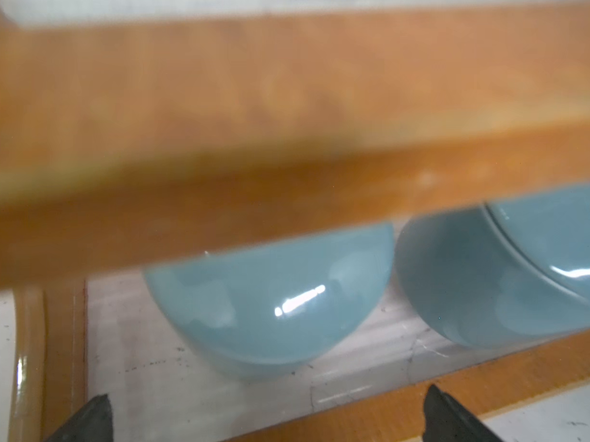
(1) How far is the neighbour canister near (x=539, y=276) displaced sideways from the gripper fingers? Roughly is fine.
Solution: Right 8 centimeters
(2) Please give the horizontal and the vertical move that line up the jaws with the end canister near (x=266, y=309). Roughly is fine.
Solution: Left 0 centimeters, up 4 centimeters
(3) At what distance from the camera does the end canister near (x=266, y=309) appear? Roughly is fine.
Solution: ~8 centimeters
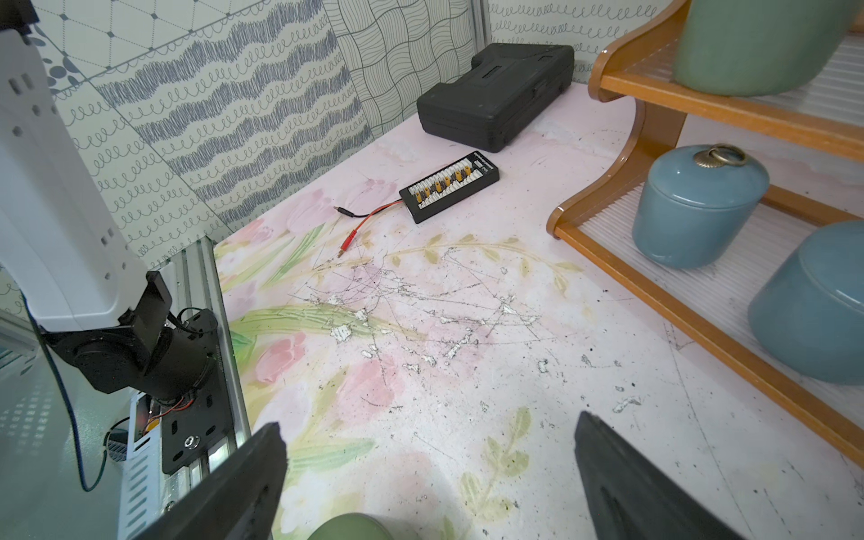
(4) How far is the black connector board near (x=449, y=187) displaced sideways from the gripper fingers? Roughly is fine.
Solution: Right 3 centimeters
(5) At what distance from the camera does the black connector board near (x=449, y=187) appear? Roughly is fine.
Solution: ~45 centimeters
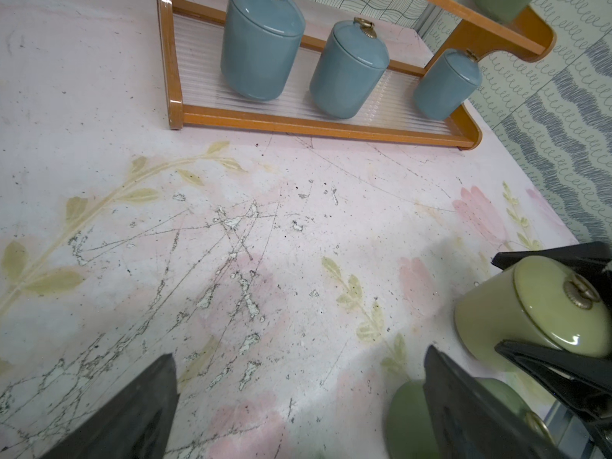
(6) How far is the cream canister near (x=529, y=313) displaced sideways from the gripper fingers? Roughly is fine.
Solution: Right 18 centimeters
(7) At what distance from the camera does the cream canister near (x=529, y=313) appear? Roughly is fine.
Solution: ~20 centimeters
